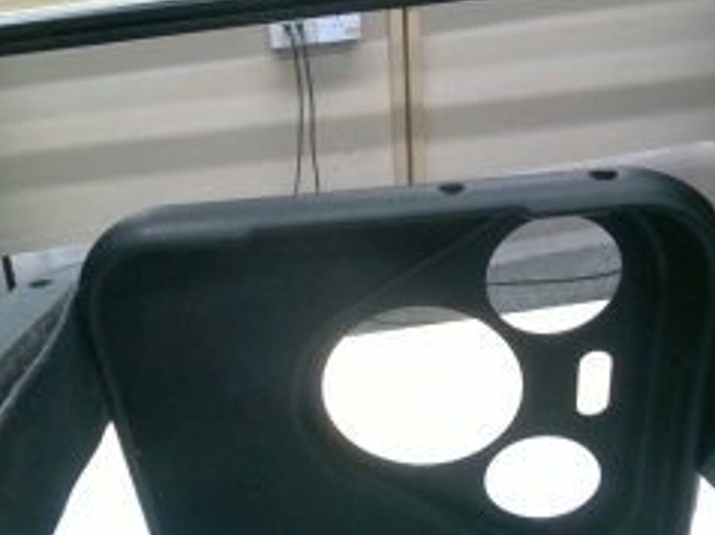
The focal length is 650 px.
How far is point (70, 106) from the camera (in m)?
1.241
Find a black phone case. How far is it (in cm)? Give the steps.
Position in the image: (226, 290)
Opposite edges: (107, 392), (705, 388)
Size in the image = √((705 − 107)² + (392 − 388)²) = 598 px
Real size ≈ 7.7 cm
Depth = focal length × real size ÷ size in the image = 650 × 7.7 ÷ 598 = 8.4 cm
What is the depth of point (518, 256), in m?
1.649
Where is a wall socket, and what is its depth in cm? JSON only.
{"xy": [328, 34], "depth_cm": 124.2}
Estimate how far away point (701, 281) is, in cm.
7.9
